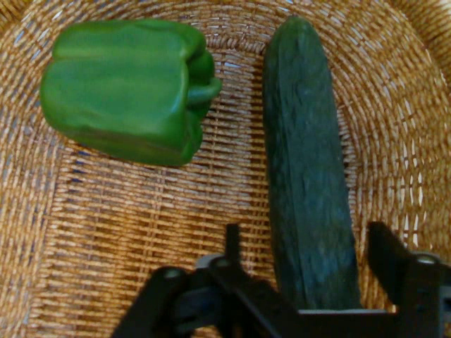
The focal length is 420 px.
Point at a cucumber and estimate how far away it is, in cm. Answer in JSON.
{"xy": [307, 183], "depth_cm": 19.9}
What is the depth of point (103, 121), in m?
0.199
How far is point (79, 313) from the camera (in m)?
0.236
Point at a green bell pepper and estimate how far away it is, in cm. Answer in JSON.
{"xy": [127, 87], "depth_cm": 19.9}
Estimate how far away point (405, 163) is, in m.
0.222
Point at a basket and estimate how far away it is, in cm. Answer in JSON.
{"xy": [140, 233], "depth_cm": 24.9}
